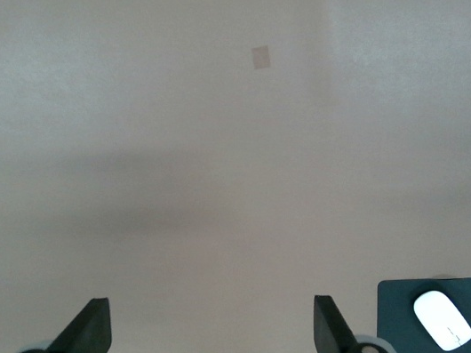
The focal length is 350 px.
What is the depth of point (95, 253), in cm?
56.7
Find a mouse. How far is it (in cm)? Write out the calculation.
Position in the image: (444, 324)
Endpoints: (423, 294), (461, 345)
Apparent size = √((461 − 423)² + (345 − 294)²) = 64 px
Real size ≈ 10.5 cm
Distance from the camera = focal length × real size ÷ apparent size = 350 × 10.5 ÷ 64 = 57.4 cm
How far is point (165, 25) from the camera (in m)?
0.488
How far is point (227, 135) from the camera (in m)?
0.516
